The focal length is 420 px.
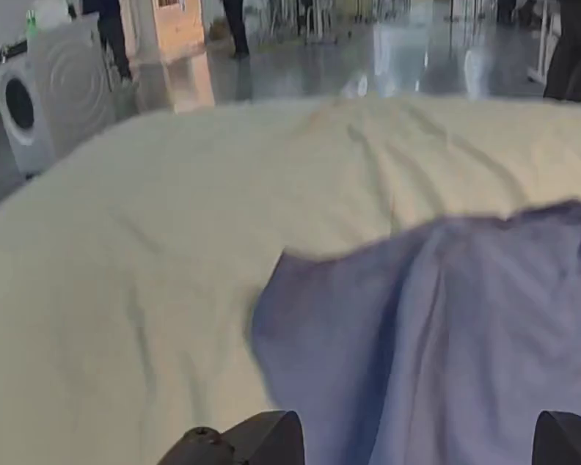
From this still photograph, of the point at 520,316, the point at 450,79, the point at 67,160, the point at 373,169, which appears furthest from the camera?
the point at 450,79

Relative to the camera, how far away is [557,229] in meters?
0.444

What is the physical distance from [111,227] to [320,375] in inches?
17.75

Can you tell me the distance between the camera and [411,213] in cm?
52.7

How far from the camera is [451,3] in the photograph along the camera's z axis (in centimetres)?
568.5

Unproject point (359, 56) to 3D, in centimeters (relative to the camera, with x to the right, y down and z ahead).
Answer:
(66.8, -192.5, 426.0)

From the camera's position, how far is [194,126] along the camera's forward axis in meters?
1.034

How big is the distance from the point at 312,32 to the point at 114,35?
2.713 metres

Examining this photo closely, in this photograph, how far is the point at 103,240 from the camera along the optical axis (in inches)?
24.31

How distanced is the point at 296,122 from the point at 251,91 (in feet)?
9.240

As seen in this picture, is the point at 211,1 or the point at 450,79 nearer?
the point at 450,79

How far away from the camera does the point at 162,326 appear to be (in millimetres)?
437

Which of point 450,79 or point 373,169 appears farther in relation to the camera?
point 450,79

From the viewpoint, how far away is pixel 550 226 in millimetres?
452

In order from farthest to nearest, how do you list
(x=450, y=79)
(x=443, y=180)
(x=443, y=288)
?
(x=450, y=79) → (x=443, y=180) → (x=443, y=288)

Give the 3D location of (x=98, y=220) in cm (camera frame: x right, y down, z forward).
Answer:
(-33.0, -2.0, 68.0)

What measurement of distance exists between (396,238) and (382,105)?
1.857 ft

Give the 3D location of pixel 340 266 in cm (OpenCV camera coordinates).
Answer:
(5.4, 3.8, 46.1)

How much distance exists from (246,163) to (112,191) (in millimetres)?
266

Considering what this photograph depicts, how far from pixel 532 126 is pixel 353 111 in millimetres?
407

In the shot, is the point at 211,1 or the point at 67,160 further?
the point at 211,1

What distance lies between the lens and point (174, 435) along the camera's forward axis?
0.322 metres

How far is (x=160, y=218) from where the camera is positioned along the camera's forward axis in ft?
2.095
